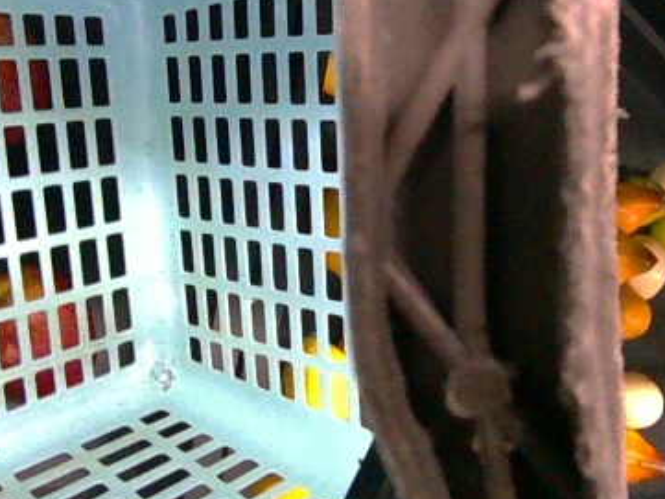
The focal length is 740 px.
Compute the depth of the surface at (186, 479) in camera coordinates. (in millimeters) 319 mm.
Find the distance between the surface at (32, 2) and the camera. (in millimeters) 306 mm.
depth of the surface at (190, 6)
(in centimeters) 32.2 cm.
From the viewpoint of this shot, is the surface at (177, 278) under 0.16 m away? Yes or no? No.
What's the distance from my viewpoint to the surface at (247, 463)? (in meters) 0.330 m.
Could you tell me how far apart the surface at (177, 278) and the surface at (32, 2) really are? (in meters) 0.141 m.
